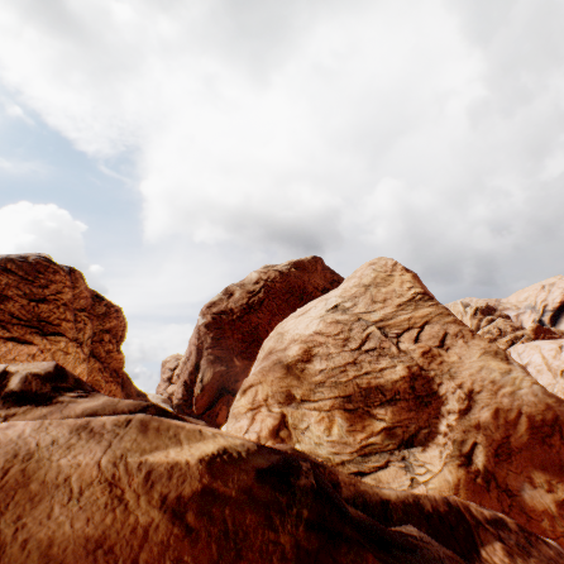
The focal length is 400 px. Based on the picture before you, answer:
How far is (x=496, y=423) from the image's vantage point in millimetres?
25490

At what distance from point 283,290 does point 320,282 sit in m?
7.14

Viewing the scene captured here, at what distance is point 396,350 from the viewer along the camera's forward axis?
102 ft

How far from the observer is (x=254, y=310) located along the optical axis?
5507 cm

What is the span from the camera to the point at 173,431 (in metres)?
4.53

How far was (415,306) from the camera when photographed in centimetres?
3574

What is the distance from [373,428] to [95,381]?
69.1 ft

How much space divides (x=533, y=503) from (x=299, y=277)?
4124 cm

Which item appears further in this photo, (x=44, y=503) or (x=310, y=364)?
(x=310, y=364)

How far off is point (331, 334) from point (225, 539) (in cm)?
2940

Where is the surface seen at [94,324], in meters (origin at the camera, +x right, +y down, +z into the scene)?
(-14.35, 3.30, 32.77)

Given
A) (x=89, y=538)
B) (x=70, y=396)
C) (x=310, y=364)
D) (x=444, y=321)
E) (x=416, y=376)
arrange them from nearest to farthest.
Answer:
(x=89, y=538)
(x=70, y=396)
(x=416, y=376)
(x=310, y=364)
(x=444, y=321)

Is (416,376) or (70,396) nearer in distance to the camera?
(70,396)

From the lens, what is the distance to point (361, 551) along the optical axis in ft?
12.6

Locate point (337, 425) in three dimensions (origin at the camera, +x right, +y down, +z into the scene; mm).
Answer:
(3927, 9958, 28152)

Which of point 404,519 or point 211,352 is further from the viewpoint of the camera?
point 211,352

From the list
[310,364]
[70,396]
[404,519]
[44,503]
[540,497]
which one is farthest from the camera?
[310,364]

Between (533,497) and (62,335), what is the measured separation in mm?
30916

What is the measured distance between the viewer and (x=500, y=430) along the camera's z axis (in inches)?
995

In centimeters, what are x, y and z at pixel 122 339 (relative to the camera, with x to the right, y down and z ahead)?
(-1342, 492, 3591)

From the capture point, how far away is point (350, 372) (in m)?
29.6

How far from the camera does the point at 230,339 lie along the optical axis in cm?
5329

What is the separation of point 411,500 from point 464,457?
67.6ft
